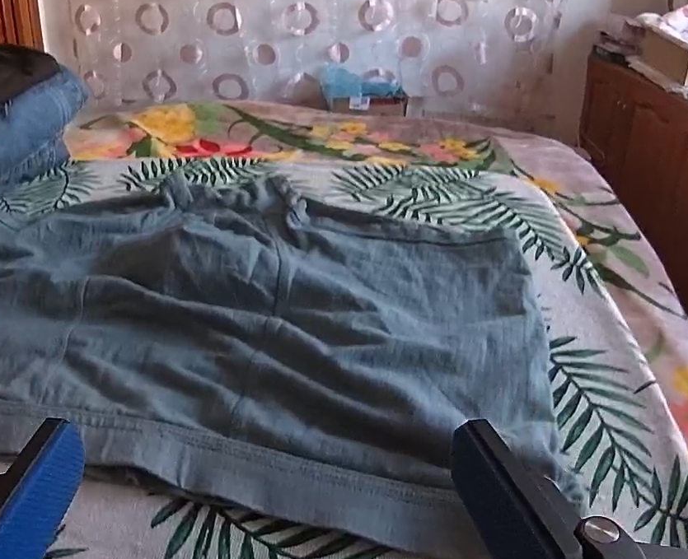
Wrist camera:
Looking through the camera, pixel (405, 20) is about 189 cm away.
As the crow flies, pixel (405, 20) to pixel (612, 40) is 89 cm.
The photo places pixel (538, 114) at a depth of 202 cm.
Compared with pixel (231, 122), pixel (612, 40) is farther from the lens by 42 cm.
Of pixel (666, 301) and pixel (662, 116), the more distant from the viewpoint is pixel (662, 116).
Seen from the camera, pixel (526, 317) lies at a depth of 26 cm.
